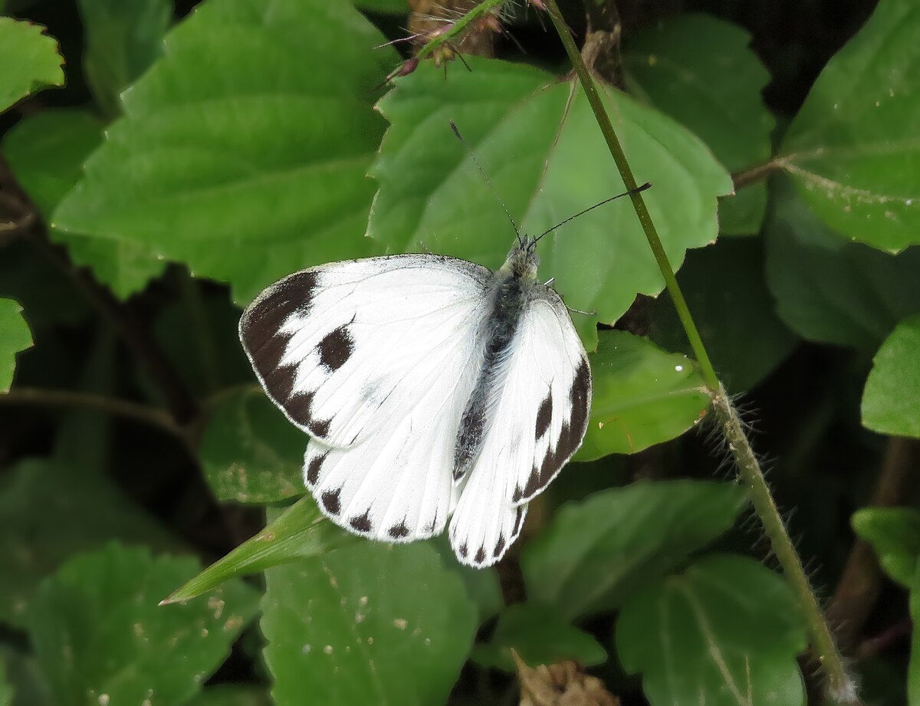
Operator: Checking: how far is the green leaf near (530, 192) from my camera right now? Reply in plain English.
Robot: The scene depth at the green leaf near (530, 192) is 138 mm.
